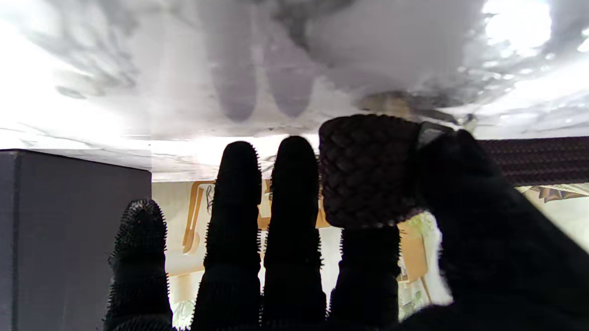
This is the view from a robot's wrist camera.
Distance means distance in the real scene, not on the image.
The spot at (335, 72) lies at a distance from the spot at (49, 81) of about 3 inches.
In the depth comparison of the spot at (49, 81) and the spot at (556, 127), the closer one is the spot at (49, 81).
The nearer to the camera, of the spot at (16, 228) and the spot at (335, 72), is the spot at (335, 72).
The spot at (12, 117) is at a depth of 3 inches.
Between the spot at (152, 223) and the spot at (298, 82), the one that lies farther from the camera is the spot at (152, 223).
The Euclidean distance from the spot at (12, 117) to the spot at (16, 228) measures 3 inches.
